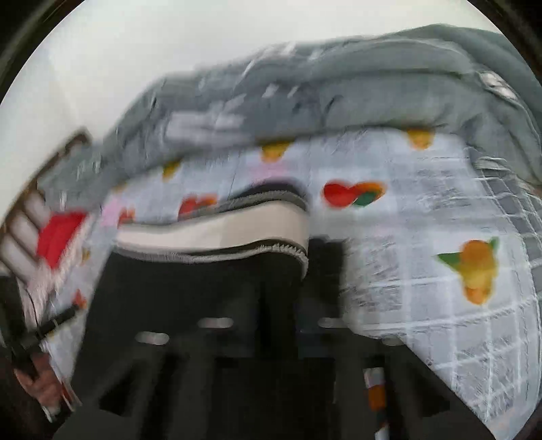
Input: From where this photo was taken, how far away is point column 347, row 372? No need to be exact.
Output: about 6 cm
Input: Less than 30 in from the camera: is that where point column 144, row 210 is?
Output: yes
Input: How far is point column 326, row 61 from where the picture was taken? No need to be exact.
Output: about 22 cm
